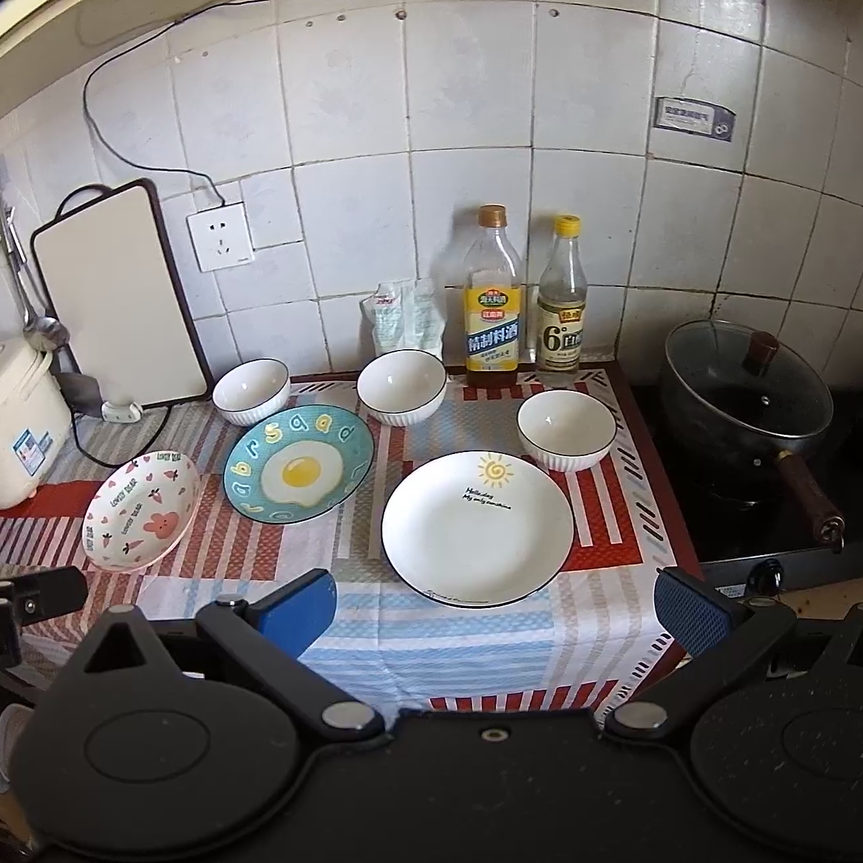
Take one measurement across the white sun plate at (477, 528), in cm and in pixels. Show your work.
Real size ≈ 19.9 cm
Edges: (382, 529), (573, 529)
Apparent size = 573 - 382 = 191 px
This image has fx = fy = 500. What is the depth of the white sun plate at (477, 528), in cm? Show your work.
Distance = focal length · real size / apparent size = 500 · 19.9 / 191 = 52.1 cm
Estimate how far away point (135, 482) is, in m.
0.562
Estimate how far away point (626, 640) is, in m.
0.483
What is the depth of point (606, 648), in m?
0.488
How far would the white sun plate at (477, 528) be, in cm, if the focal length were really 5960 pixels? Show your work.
Distance = focal length · real size / apparent size = 5960 · 19.9 / 191 = 621.0 cm
